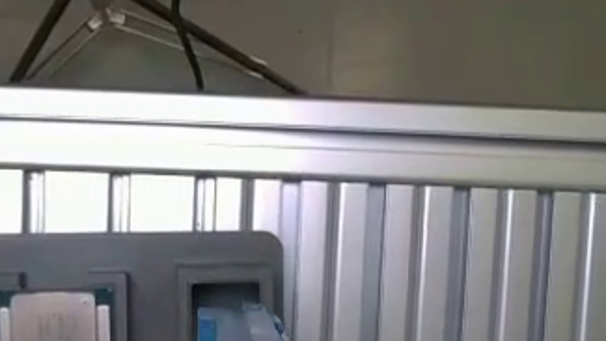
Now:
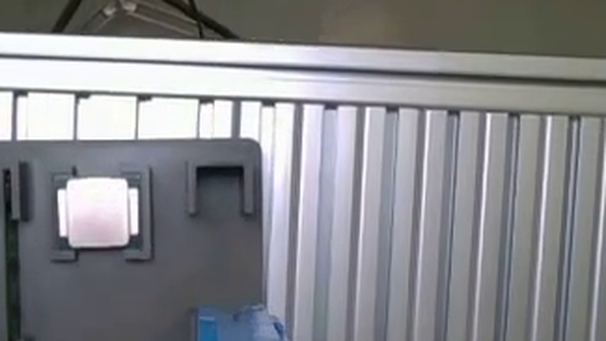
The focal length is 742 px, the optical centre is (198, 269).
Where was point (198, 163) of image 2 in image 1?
[193, 267]
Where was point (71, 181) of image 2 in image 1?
[17, 297]
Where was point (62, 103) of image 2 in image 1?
[7, 180]
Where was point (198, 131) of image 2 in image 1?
[191, 221]
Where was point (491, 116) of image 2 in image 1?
[595, 197]
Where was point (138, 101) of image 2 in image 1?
[111, 177]
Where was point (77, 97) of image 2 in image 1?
[26, 173]
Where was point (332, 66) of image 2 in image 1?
[379, 130]
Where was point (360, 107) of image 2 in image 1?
[417, 185]
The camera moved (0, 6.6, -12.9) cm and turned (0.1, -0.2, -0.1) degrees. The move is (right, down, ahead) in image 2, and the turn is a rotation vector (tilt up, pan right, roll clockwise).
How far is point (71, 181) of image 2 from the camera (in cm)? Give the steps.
In image 1: (17, 297)
Lens distortion: small
Corrected for the turn = (17, 297) rotated by (-0.1, 0.2, 0.1) degrees = (20, 298)
Disparity in y = 298 - 181 = 117 px
Pixels from centre = 298 - 269 = 29 px
Depth = (focal length × move down - pixels from centre × move ahead) / disparity = (742 × 6.6 - 29 × (-12.9)) / 117 = (4897.2 - (-374.1)) / 117 = 5271.3 / 117 = 45.1 cm
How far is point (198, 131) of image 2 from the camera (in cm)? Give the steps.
In image 1: (191, 221)
Lens distortion: small
Corrected for the turn = (191, 221) rotated by (-0.1, 0.2, 0.1) degrees = (194, 222)
Disparity in y = 222 - 131 = 91 px
Pixels from centre = 222 - 269 = -47 px
Depth = (focal length × move down - pixels from centre × move ahead) / disparity = (742 × 6.6 - (-47) × (-12.9)) / 91 = (4897.2 - 606.3) / 91 = 4290.9 / 91 = 47.2 cm
